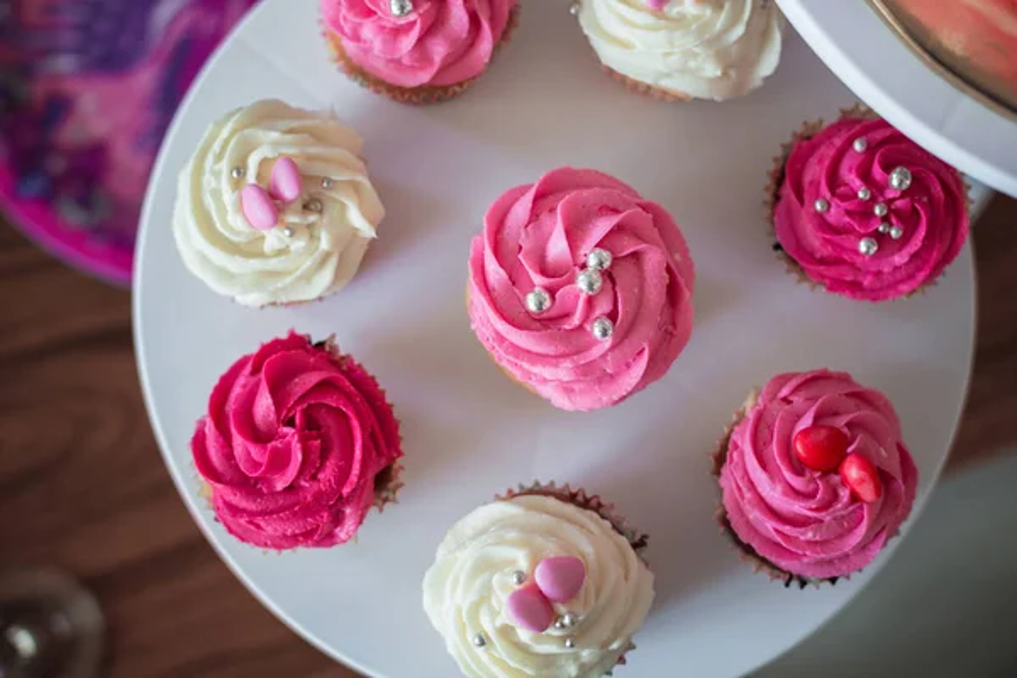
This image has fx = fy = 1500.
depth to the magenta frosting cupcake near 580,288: 42.6 cm
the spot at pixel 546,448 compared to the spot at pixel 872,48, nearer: the spot at pixel 872,48
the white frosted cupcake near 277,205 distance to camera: 45.0 cm
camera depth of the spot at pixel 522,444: 46.4 cm
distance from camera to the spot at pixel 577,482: 46.3 cm
